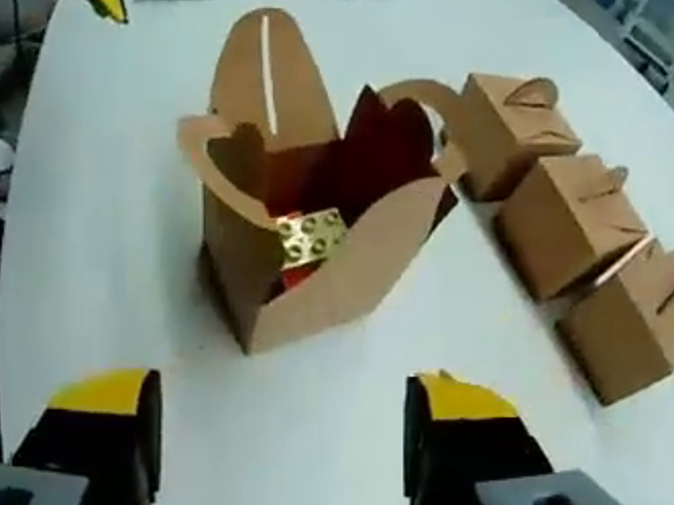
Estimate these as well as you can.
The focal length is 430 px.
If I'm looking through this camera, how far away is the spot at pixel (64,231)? 27.7cm.
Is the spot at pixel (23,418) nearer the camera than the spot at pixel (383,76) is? Yes.
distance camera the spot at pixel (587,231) 29.1cm.
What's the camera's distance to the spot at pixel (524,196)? 34.8cm.
